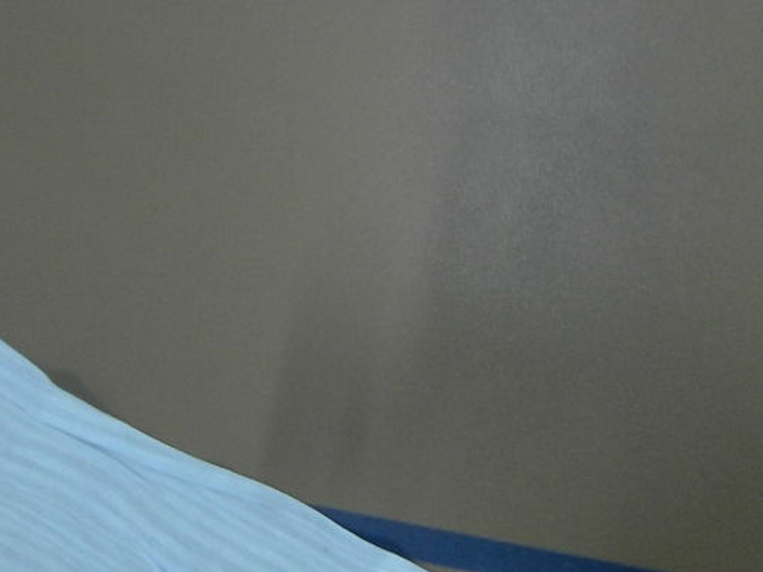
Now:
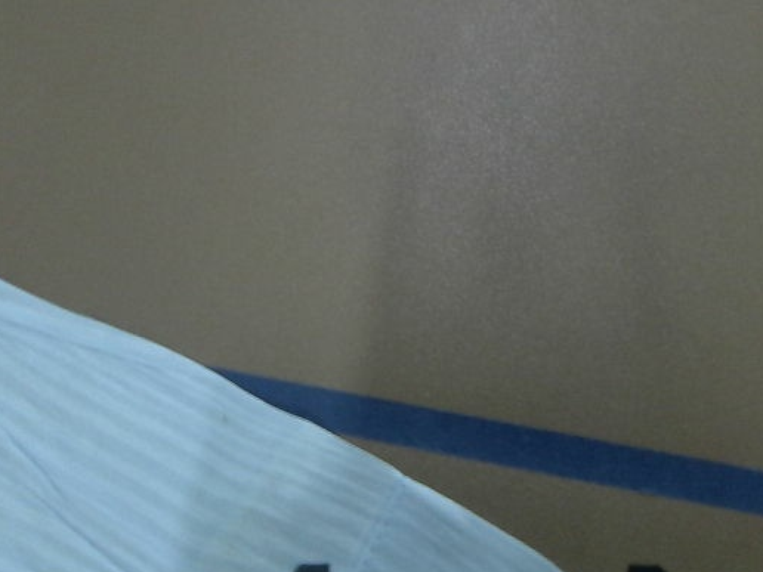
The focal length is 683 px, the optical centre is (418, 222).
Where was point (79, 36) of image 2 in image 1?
[189, 217]
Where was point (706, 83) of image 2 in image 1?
[710, 245]
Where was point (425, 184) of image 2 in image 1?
[476, 342]
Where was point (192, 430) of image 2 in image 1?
[300, 559]
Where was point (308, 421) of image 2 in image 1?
[392, 553]
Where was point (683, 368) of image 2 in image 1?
[697, 502]
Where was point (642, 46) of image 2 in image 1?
[654, 212]
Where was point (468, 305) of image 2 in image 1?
[516, 449]
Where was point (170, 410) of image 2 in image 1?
[282, 542]
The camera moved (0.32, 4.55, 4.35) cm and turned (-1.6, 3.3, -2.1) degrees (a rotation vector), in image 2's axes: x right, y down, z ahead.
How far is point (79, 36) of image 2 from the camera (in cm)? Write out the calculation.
Match in image 1: (189, 217)
Lens distortion: small
With the camera's turn undone = (189, 217) rotated by (1.6, -3.3, 2.1) degrees = (145, 188)
Parallax in y = 188 − 36 = 152 px
Pixels from centre = 188 − 222 = -34 px
Depth = (focal length × move down − pixels from centre × move ahead) ÷ parallax = (683 × 4.55 − (-34) × 4.35) ÷ 152 = (3107.65 − (-147.9)) ÷ 152 = 3255.55 ÷ 152 = 21.4 cm
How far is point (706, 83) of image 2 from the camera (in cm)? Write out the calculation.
Match in image 1: (710, 245)
Lens distortion: small
With the camera's turn undone = (710, 245) rotated by (1.6, -3.3, 2.1) degrees = (664, 235)
Parallax in y = 235 − 83 = 152 px
Pixels from centre = 235 − 222 = 13 px
Depth = (focal length × move down − pixels from centre × move ahead) ÷ parallax = (683 × 4.55 − 13 × 4.35) ÷ 152 = (3107.65 − 56.55) ÷ 152 = 3051.1 ÷ 152 = 20.1 cm
